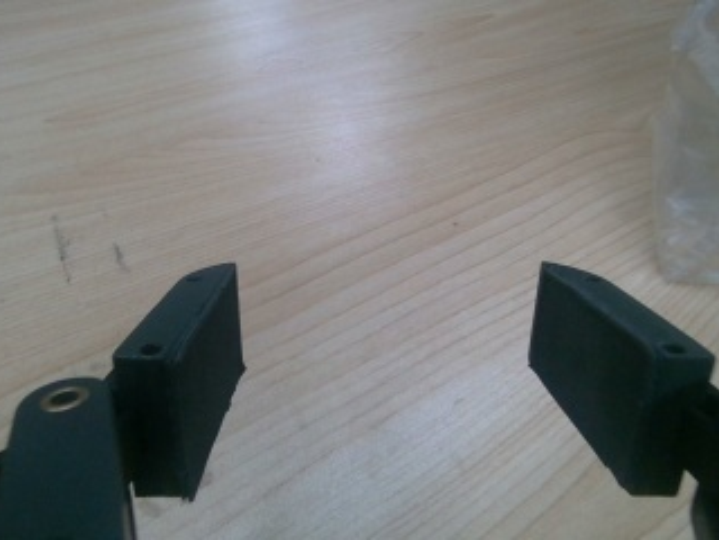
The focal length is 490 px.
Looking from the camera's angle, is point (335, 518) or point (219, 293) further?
point (335, 518)

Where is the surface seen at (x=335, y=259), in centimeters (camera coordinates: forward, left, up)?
(21.2, 1.1, 0.4)

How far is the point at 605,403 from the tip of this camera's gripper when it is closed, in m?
0.051

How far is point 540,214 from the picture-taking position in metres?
0.241

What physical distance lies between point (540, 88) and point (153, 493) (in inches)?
12.73

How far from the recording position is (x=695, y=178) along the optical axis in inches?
9.03

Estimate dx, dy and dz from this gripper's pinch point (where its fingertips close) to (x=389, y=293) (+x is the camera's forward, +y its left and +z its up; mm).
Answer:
(89, -8, -2)

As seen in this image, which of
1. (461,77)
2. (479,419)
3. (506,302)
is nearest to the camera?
(479,419)

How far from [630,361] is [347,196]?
177 millimetres

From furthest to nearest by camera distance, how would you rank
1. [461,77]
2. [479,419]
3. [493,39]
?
[493,39]
[461,77]
[479,419]

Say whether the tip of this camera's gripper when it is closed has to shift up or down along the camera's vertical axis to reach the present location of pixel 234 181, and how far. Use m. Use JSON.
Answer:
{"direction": "up", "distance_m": 0.052}

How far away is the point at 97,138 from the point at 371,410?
0.672 ft

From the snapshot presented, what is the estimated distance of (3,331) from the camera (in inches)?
6.96

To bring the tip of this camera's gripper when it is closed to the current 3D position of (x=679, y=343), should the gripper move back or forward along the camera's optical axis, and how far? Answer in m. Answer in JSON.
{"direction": "back", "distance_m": 0.041}

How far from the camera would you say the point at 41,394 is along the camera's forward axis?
0.215 feet

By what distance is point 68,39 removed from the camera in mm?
319

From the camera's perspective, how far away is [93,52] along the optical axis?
31.0cm

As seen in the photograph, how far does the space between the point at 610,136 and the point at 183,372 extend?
294 mm

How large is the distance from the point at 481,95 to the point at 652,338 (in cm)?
26.5

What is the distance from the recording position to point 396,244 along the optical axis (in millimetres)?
221

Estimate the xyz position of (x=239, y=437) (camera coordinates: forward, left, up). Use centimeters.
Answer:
(16.0, 4.0, -5.5)

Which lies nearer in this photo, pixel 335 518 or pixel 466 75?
pixel 335 518

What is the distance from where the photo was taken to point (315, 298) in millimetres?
198

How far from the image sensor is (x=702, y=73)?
0.224m

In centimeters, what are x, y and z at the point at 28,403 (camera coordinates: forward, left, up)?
(6.4, 4.5, -1.8)

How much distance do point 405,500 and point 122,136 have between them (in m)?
0.227

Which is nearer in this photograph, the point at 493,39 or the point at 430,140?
the point at 430,140
